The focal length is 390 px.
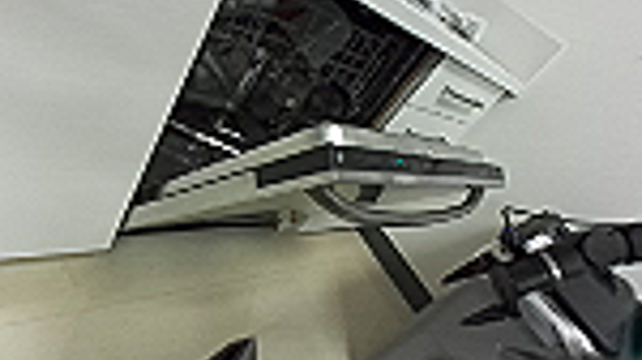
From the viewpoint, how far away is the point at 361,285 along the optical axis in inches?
60.77

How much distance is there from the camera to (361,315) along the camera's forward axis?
4.658ft

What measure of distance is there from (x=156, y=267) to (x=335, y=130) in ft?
2.620

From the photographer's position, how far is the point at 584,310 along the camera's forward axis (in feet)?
2.604

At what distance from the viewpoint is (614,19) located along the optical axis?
1225 mm

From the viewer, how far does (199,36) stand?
60.7 centimetres

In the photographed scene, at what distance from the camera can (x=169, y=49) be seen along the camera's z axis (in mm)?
600

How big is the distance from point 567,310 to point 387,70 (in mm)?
711

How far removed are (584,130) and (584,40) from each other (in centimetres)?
28.8

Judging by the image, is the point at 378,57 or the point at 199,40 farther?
the point at 378,57

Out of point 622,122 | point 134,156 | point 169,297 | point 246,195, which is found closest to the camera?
point 246,195

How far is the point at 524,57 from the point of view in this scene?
1.386m

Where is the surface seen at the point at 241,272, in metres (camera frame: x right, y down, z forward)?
(-0.253, 0.294, 1.229)

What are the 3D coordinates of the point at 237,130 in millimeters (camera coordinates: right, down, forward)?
(-310, -183, 1441)

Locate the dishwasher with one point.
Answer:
(306, 75)

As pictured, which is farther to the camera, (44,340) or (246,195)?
(44,340)

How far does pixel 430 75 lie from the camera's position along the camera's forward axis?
1.039 meters

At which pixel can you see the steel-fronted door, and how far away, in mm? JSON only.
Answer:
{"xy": [327, 173], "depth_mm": 474}

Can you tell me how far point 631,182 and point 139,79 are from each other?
53.97 inches
